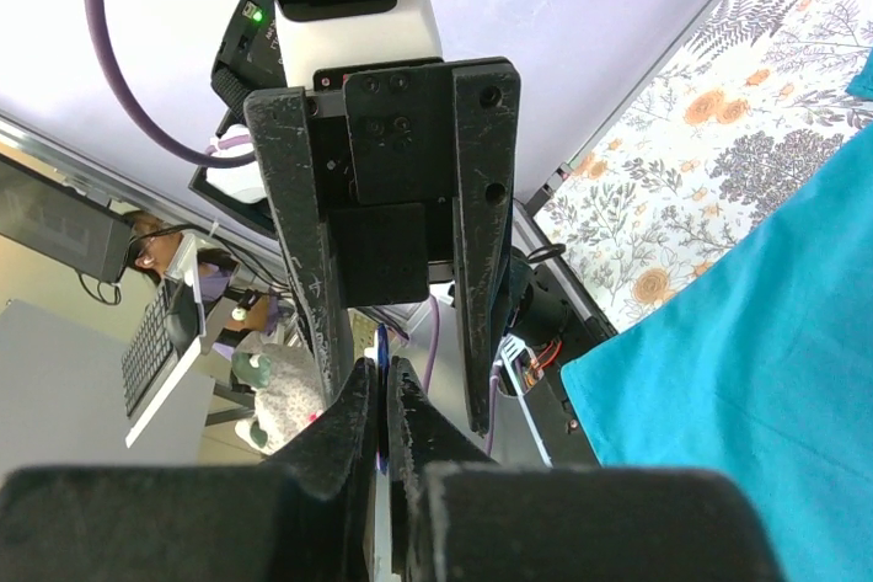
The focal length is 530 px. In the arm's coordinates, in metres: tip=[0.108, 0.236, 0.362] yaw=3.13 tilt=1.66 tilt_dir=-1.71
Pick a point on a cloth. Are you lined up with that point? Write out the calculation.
Cloth: pixel (745, 386)
Where the gripper would land, going straight down: right of the image
Offset right in the image ≈ -0.020 m
Offset up in the image ≈ 0.165 m
Image right, in the arm's axes = (cos(yaw), sin(yaw)) = (cos(3.13), sin(3.13)) = (-1.000, 0.012)
Image up, in the arm's axes = (-sin(yaw), cos(yaw)) = (-0.012, -1.000)
Move = offset right · image right + offset up · image up = -0.020 · (-1.000, 0.012) + 0.165 · (-0.012, -1.000) = (0.018, -0.165) m
Target = tip + move = (0.108, 0.236) + (0.018, -0.165) = (0.126, 0.071) m
Length of the move = √(0.018² + (-0.165)²) = 0.166 m
Lined up (within 0.02 m)? 0.166 ≥ 0.02, so no
